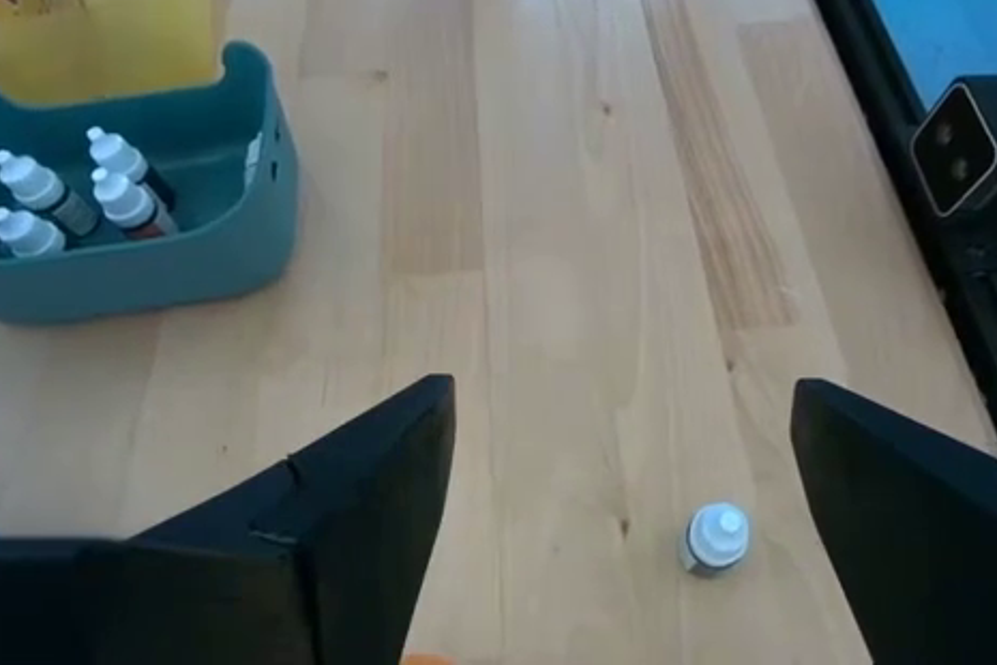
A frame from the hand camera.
### Which of the gripper's sides, right or left, faces away from the small bottle at pixel (43, 194) from the wrist camera's view?
right

### In the camera image, if the gripper moves a little to the right, is it moving away from or toward the small bottle at pixel (43, 194)?
away from

